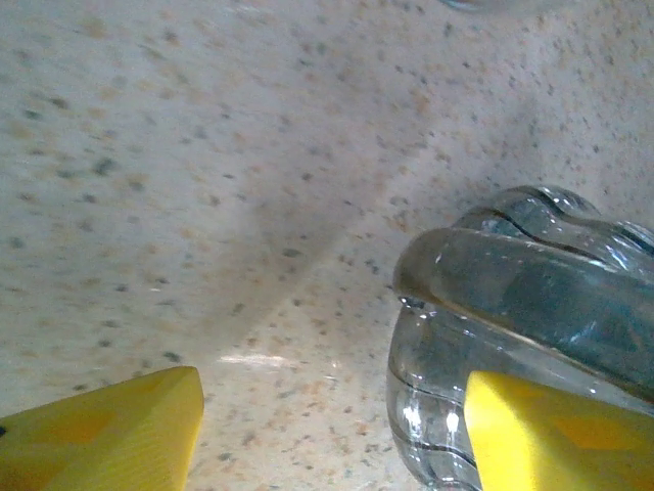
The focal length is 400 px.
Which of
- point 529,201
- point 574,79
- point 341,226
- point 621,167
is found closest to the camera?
point 341,226

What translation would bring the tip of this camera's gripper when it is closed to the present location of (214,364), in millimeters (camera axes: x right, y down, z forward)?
(-30, -4, 6)

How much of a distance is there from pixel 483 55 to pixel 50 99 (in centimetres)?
12.2

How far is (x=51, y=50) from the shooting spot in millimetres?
71

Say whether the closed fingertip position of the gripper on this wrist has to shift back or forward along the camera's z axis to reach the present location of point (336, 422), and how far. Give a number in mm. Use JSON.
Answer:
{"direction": "forward", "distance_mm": 31}

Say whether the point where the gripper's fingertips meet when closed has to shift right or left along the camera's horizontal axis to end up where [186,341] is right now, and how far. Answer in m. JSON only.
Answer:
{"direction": "left", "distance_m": 0.035}

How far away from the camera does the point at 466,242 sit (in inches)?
4.00

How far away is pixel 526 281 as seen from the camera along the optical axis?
8.8cm

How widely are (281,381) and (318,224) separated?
0.045 metres

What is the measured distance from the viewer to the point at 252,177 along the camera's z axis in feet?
0.314

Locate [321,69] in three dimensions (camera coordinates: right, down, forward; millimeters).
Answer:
(-1, -44, 100)

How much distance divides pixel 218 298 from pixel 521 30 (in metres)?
0.134

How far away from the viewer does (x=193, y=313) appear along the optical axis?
0.309 feet

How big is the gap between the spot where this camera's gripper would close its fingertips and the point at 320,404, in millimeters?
30

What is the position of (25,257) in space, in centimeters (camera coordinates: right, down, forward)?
(-5.8, 0.2, 7.5)

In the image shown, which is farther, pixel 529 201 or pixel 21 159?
pixel 529 201

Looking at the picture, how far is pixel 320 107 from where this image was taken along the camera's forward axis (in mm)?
102

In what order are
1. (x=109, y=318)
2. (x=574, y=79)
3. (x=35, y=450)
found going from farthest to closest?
(x=574, y=79), (x=109, y=318), (x=35, y=450)

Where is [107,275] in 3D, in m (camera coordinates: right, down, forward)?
(-0.046, 0.006, 0.083)

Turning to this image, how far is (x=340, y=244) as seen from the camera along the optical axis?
11.3 cm

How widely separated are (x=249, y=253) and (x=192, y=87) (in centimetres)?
4.0

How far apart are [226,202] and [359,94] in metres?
0.046

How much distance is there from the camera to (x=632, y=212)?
0.677 ft

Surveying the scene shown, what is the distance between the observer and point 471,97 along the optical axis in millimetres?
129

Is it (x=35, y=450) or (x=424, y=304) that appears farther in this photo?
(x=424, y=304)

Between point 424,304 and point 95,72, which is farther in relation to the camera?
point 424,304
